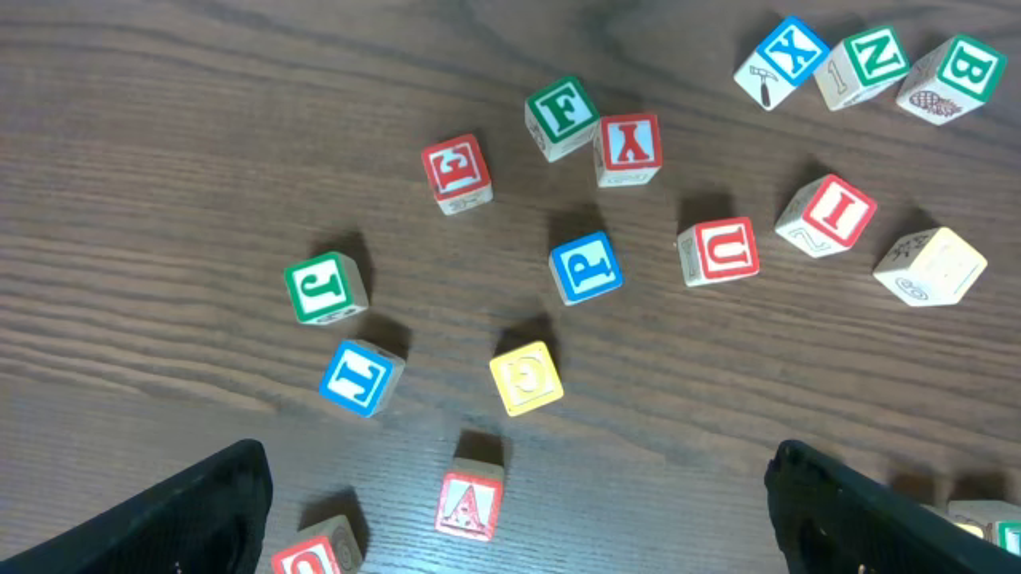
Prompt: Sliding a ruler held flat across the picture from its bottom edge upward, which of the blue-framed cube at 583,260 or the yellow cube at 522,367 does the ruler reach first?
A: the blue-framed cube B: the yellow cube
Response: B

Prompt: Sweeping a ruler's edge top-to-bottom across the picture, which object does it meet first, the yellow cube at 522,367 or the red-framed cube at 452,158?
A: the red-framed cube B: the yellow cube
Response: A

